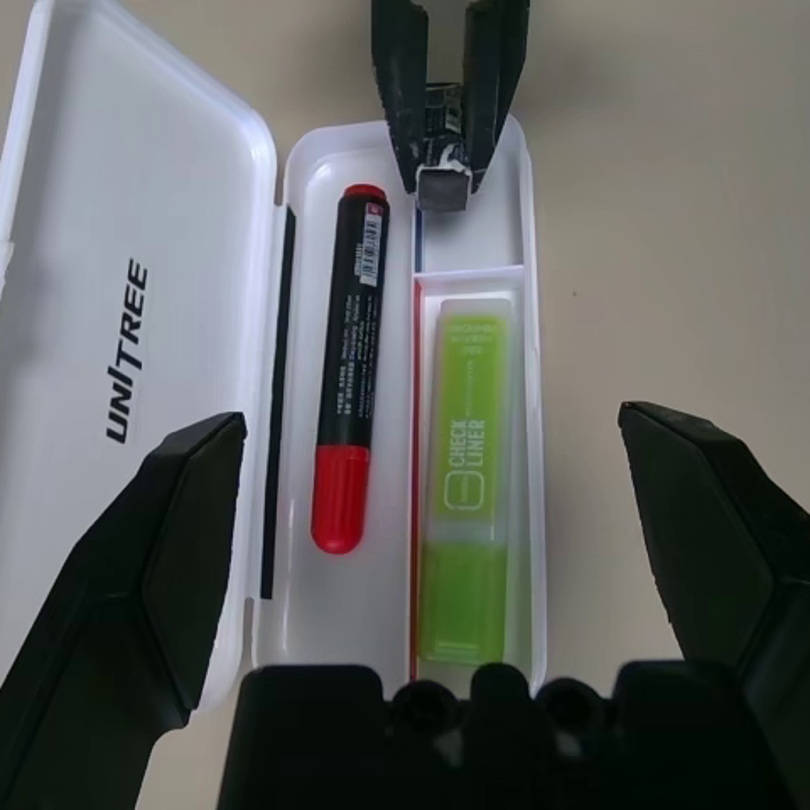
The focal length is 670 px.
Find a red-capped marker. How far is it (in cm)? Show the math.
Pixel: (350, 363)
Opposite edges: (335, 554), (363, 185)
Apparent size = √((363 - 335)² + (554 - 185)²) = 370 px
True size ≈ 12.6 cm
Distance = focal length · true size / apparent size = 670 · 12.6 / 370 = 22.8 cm
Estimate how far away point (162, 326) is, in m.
0.20
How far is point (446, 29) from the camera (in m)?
0.26
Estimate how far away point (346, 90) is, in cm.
26.4
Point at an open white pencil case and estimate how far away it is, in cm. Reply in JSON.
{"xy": [98, 201], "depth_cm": 18.6}
